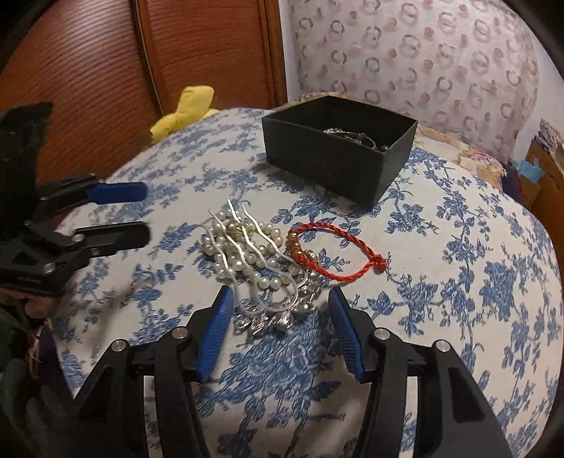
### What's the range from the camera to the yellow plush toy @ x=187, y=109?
About 51.7 centimeters.

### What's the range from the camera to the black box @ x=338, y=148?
About 15.8 centimeters.

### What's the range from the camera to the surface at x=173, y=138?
About 34.3 centimeters.

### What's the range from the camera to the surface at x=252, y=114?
About 36.7 centimeters.

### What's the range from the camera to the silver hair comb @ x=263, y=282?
About 13.9 centimeters.

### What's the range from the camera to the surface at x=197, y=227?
About 18.3 centimeters.

